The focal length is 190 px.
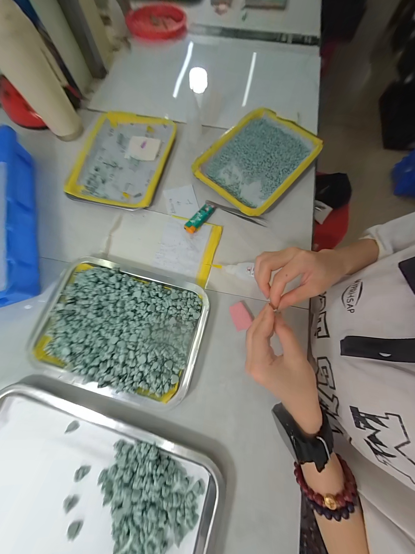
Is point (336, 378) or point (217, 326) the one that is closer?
point (336, 378)

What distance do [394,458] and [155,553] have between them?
0.973 feet

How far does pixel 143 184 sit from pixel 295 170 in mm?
331

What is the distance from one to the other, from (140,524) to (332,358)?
32.3cm

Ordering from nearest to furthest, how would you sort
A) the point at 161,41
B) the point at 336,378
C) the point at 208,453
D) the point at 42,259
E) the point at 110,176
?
the point at 336,378
the point at 208,453
the point at 42,259
the point at 110,176
the point at 161,41

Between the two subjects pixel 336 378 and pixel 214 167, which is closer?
pixel 336 378

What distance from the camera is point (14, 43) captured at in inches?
12.24

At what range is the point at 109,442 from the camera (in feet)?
0.873

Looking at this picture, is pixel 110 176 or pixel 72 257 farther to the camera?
pixel 110 176

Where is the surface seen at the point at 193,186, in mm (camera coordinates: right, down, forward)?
(-30, -193, 396)

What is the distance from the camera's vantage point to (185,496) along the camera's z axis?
24.4 cm

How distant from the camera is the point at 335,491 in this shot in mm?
195

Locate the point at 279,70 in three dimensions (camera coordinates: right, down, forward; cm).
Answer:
(26.8, -77.1, 69.3)

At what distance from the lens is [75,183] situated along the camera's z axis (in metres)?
0.390

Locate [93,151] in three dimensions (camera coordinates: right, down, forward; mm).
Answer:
(-255, -281, 416)

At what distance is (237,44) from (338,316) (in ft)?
3.031

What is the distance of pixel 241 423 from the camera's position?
0.273 m

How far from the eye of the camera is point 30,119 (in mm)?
452

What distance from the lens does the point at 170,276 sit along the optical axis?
1.112 feet

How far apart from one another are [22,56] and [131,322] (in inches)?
19.78

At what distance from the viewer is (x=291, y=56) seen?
0.630 metres

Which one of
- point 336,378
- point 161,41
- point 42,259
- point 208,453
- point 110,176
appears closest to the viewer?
point 336,378

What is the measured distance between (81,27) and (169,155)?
0.412 metres
